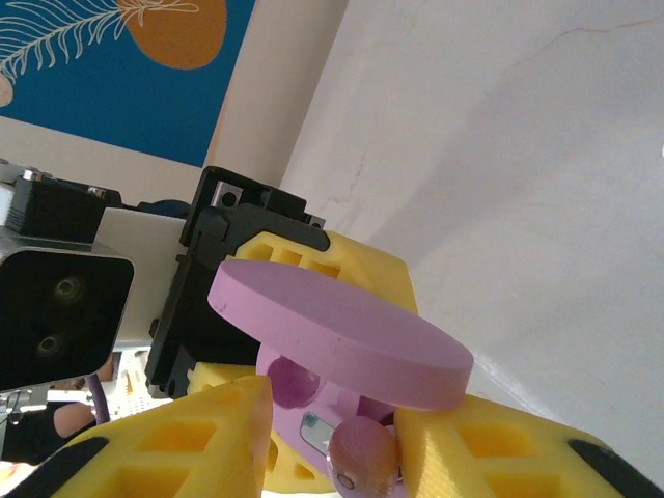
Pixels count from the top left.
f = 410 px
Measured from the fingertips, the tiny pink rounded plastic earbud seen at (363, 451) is 1.6 cm away.
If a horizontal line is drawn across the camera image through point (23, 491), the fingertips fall above it.
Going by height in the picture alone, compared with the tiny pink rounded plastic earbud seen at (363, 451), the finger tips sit higher.
